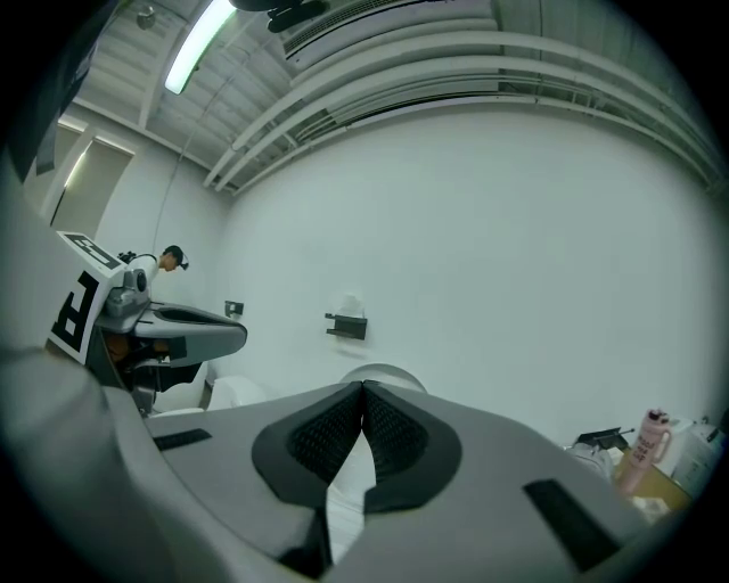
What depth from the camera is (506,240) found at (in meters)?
0.562

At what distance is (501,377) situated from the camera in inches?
19.18

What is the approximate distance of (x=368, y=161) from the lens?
966mm

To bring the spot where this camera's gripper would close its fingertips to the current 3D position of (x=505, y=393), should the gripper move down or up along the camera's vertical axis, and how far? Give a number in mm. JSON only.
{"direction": "down", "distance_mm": 306}

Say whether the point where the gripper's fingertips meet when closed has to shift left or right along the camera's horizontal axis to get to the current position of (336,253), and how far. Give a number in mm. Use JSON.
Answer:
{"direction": "left", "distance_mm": 142}

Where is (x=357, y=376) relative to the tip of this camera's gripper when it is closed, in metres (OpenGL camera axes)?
(-0.015, -0.211, -0.418)

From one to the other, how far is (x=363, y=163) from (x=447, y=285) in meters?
0.961

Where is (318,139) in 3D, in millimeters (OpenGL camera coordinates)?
(-388, 1333, -1146)

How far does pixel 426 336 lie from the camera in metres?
0.643

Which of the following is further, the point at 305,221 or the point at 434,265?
the point at 305,221

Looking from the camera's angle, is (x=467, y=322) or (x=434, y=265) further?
(x=434, y=265)

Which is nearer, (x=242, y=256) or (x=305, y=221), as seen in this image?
(x=305, y=221)

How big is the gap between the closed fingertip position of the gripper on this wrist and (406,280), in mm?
655

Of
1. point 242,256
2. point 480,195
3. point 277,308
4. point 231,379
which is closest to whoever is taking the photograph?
point 480,195

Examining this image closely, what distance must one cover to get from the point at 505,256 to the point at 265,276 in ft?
4.728

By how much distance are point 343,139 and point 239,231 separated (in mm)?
1441

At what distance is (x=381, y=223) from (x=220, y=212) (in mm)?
2553

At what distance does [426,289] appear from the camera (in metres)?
0.678

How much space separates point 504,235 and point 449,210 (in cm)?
26.3

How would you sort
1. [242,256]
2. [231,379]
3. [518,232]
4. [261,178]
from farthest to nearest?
[261,178]
[242,256]
[231,379]
[518,232]

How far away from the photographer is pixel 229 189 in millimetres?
1848

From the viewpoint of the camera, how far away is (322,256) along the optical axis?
95.9 centimetres

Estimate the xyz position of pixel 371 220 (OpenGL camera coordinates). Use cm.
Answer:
(4.3, 39.4, -86.1)

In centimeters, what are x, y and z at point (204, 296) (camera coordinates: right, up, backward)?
(-201.5, -2.2, -170.9)

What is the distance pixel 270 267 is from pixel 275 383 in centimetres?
81.7

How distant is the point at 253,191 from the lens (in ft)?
5.622

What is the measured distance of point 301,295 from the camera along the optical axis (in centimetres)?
98.0
